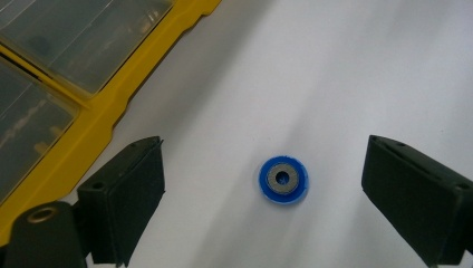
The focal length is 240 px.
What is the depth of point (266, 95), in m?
0.175
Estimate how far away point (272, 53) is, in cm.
18.9
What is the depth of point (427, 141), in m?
0.140
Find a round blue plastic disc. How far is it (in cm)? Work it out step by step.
Pixel: (282, 173)
Edges: (259, 180), (307, 180)
Span in pixels = 307 - 259 = 48 px
Real span ~ 2.8 cm
Distance = focal length * real span / span in pixels = 240 * 2.8 / 48 = 14.0 cm
